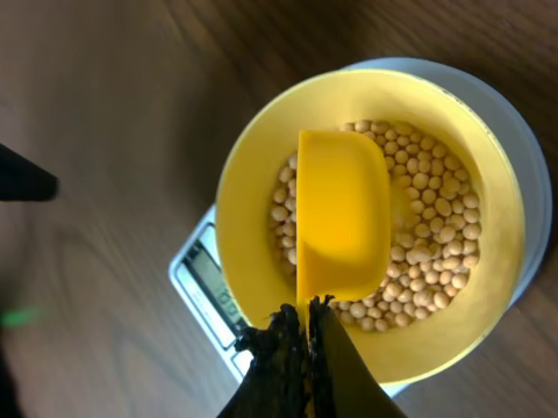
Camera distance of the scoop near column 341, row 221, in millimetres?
Estimated at 120 mm.
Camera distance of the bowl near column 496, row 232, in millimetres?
Estimated at 141 mm.
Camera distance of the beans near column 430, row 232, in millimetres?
Estimated at 161 mm.
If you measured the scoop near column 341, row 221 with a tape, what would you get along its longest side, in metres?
0.057 m end to end.
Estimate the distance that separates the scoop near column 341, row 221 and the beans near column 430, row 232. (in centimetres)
~6.0 cm
